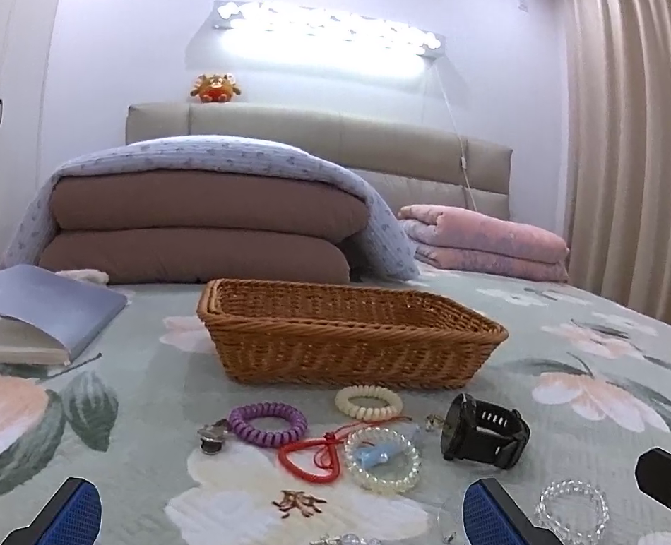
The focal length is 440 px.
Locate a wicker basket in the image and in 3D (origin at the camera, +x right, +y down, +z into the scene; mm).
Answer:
(352, 332), at (13, 47, 343)

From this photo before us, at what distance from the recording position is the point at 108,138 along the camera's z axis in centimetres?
185.9

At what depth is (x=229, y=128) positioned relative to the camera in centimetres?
181.8

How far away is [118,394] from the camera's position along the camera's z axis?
31.2 centimetres

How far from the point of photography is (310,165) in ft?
2.834

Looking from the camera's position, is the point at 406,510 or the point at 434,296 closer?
the point at 406,510

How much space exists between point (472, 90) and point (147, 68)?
1702 millimetres

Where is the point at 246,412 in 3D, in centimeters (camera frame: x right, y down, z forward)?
(-6.5, 10.1, 30.1)

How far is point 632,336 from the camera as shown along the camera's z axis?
0.800 metres

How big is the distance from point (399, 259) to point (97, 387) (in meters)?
0.750

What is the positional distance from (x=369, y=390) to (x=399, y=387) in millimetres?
46

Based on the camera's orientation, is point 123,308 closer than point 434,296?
No

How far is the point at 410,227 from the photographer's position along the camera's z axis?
174.5 cm

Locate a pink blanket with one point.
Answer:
(486,243)

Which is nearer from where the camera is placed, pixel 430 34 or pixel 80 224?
pixel 80 224

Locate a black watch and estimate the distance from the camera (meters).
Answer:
(486,434), 0.259 meters

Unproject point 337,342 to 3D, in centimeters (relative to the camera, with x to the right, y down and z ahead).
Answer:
(0.2, 5.7, 35.3)

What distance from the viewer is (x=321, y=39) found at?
6.676 ft

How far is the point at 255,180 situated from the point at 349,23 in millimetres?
1592

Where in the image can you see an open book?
(34, 318)

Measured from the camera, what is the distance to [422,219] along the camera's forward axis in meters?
1.672
